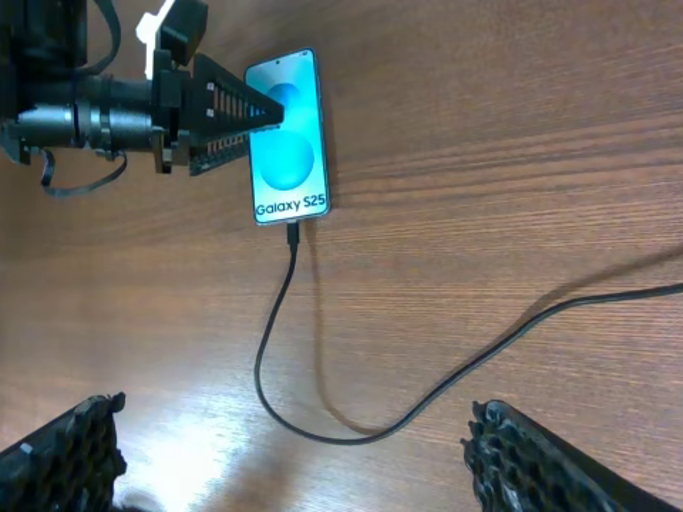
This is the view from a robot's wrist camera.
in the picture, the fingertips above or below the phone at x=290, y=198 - Below.
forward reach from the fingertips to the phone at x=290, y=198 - 315 millimetres.
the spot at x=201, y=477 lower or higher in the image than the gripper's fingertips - Lower.
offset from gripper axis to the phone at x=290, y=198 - Left 1 millimetre, down 52 millimetres.
